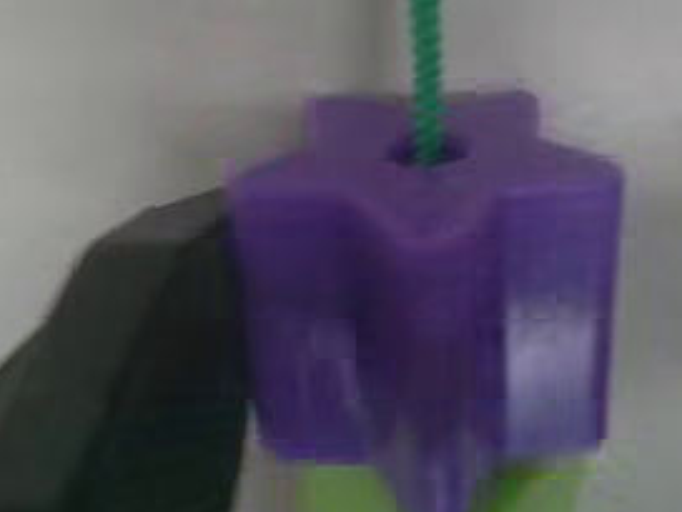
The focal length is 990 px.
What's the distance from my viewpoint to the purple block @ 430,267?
7.6 centimetres
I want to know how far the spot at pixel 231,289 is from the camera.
8.7 centimetres
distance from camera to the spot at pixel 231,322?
8.7 centimetres
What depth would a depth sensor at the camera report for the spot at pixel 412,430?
8.4 centimetres
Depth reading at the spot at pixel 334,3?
9.3 centimetres
